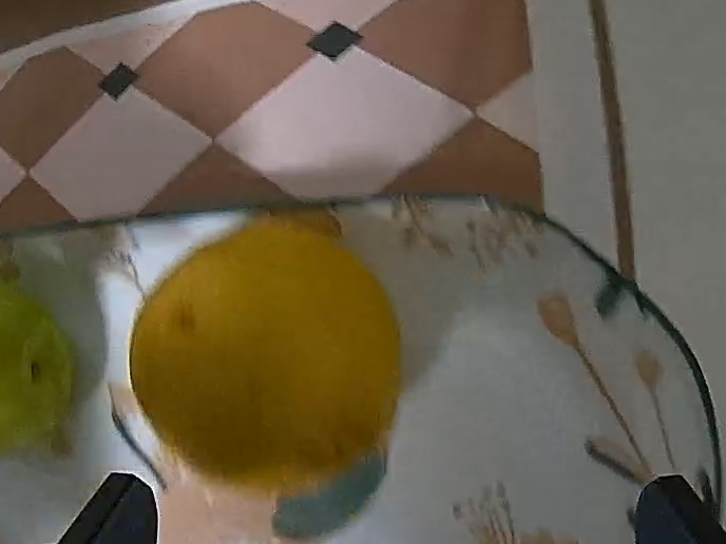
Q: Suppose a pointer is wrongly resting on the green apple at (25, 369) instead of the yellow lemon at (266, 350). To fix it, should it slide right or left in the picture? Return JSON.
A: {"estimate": "right"}
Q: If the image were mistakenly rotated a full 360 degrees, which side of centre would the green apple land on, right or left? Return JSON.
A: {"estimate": "left"}
